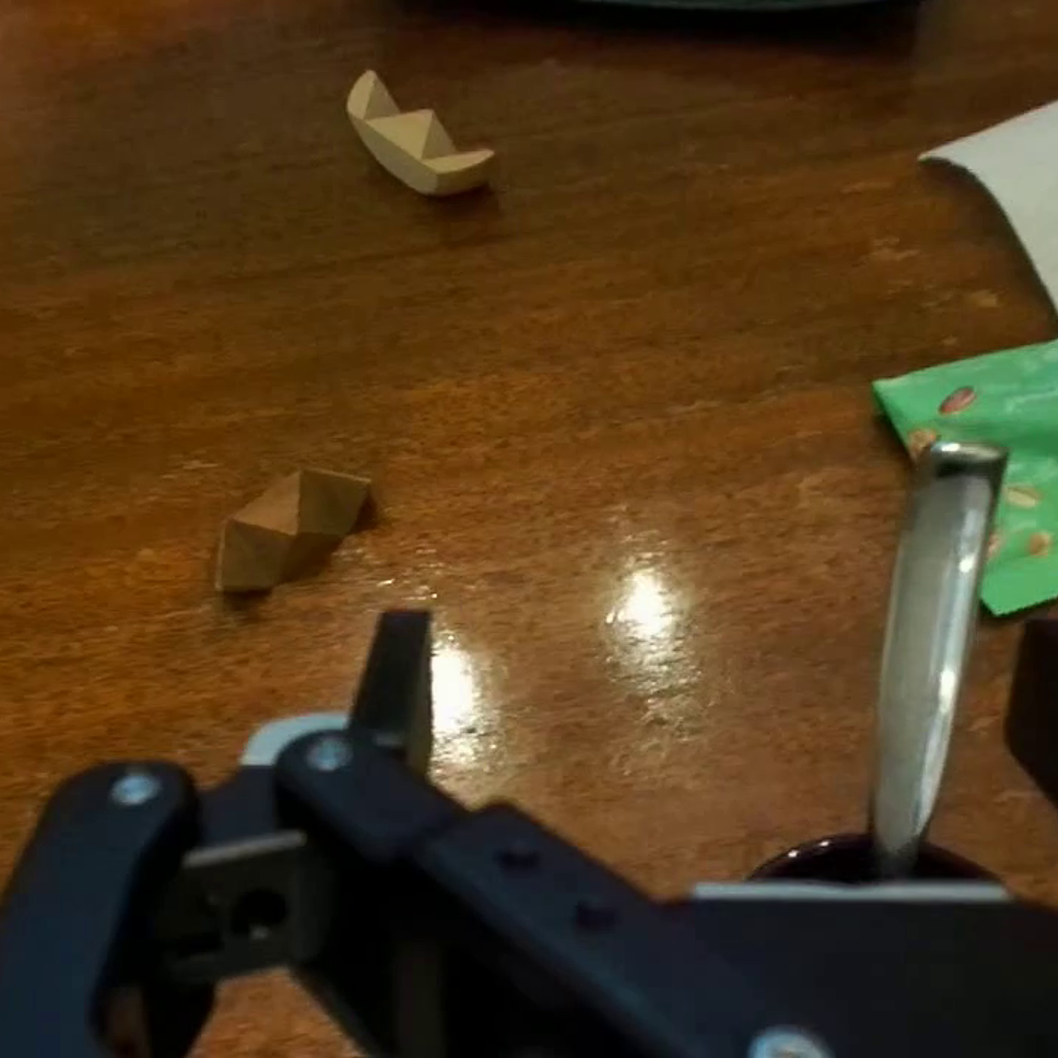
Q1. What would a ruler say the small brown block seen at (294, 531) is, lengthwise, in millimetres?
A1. 59 millimetres

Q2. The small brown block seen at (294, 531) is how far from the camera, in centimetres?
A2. 36.6 centimetres

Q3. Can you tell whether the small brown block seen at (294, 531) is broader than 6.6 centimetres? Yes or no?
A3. no

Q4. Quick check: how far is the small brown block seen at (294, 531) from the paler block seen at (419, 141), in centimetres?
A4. 17.6 centimetres

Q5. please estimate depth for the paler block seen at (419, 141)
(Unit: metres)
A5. 0.436 metres

